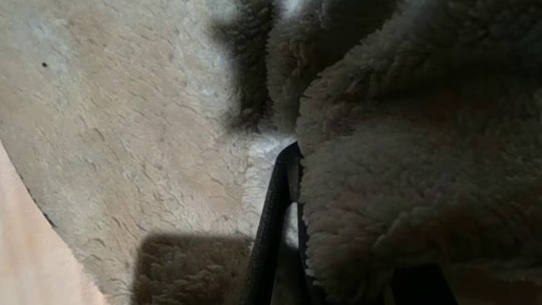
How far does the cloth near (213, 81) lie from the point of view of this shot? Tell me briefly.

Roughly 14.1 cm from the viewpoint.

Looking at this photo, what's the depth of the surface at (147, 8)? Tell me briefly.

13.9 cm, roughly.

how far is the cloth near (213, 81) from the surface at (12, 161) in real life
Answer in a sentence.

It's about 6.0 cm.

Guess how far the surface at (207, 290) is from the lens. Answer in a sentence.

The camera is 14.3 cm from the surface at (207, 290).

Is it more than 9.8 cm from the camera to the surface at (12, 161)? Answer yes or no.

Yes.

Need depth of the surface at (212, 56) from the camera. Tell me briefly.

About 14.0 cm from the camera.

